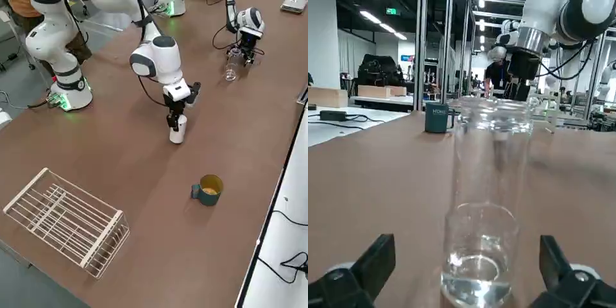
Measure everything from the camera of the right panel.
How far is the bottle at pixel (482, 212) beyond where the jaws currently end, along the gripper axis in mm?
14 millimeters.
Find the gripper displacement, left-right and up-down in the camera view, that aligns it with the bottle at pixel (482, 212). (in mm)
8 millimeters to the right, 12 millimeters up.
